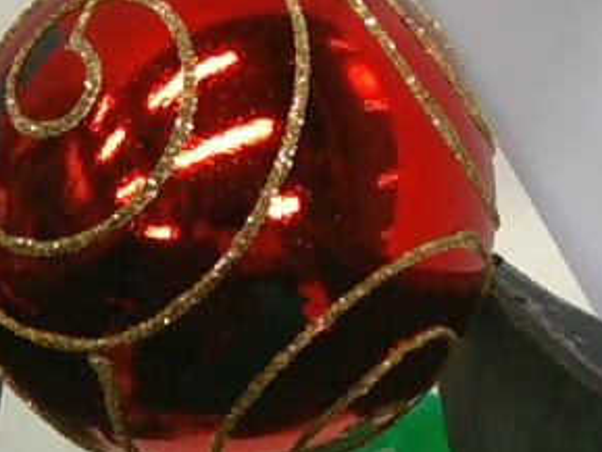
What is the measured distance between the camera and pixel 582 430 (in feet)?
0.291

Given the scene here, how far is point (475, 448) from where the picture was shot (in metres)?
0.125

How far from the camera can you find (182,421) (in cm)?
9.4

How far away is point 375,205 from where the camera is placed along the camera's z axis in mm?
90

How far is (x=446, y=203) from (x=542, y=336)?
0.066 feet

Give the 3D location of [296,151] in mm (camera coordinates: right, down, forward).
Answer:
(-1, -8, 87)

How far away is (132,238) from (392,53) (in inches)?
1.45

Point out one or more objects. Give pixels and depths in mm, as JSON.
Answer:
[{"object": "bauble", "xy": [217, 205], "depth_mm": 85}]

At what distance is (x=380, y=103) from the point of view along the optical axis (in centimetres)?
9.1

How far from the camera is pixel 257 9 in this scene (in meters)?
0.090

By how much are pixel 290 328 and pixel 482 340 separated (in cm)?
4.2

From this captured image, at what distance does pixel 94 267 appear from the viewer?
8.7 cm

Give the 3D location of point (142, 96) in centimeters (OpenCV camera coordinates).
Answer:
(-1.7, -1.4, 8.6)

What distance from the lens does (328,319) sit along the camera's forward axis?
90 mm
